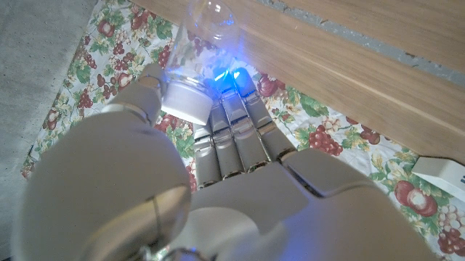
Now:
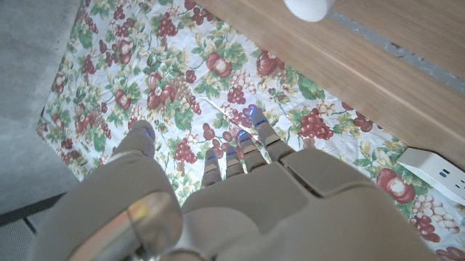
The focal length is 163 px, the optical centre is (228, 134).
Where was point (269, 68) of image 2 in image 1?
[270, 90]
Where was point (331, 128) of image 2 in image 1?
[340, 143]
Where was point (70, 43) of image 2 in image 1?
[67, 79]
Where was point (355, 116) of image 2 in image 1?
[361, 129]
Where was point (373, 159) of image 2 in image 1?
[388, 172]
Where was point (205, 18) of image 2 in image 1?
[204, 47]
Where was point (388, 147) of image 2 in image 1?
[400, 158]
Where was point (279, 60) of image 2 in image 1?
[279, 82]
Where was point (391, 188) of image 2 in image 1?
[412, 202]
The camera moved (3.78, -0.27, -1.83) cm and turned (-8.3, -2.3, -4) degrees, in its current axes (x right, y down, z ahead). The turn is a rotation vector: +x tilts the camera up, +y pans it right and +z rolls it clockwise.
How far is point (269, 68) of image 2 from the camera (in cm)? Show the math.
Same point in image 1: (270, 90)
Lens distortion: small, but non-square pixels can throw off triangulation
Estimated depth ≈ 49.3 cm
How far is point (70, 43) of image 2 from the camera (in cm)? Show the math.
Same point in image 1: (67, 79)
Lens distortion: small, but non-square pixels can throw off triangulation
Estimated depth ≈ 73.4 cm
